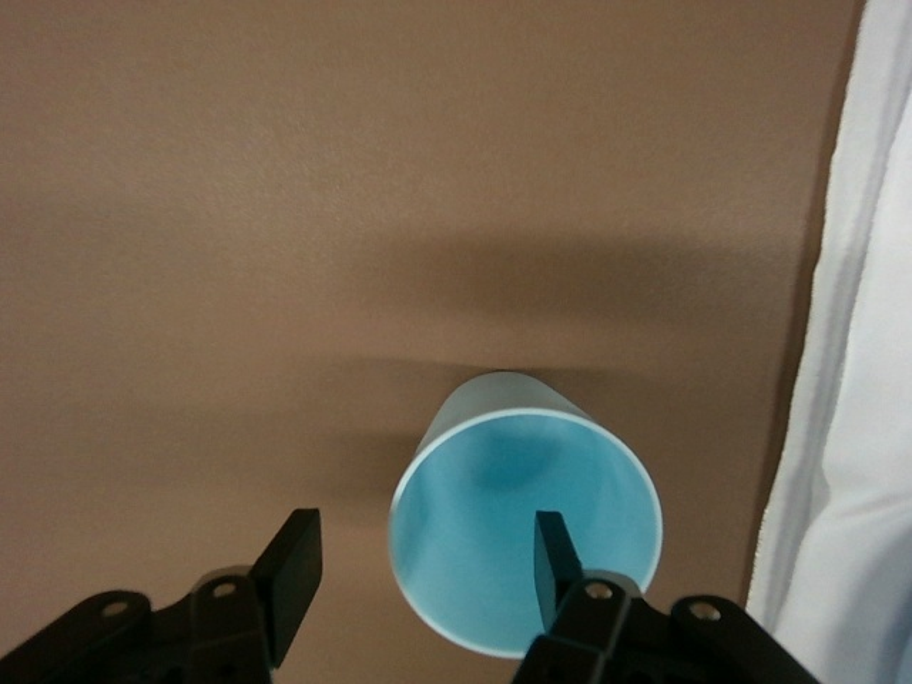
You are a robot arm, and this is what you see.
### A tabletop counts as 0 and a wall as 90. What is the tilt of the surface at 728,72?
0 deg

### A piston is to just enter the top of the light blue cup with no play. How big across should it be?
7 centimetres

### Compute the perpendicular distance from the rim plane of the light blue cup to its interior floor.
9 centimetres

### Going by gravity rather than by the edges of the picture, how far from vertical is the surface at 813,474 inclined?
87 deg

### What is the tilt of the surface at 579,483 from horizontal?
82 deg

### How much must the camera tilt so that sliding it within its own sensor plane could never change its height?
10 deg

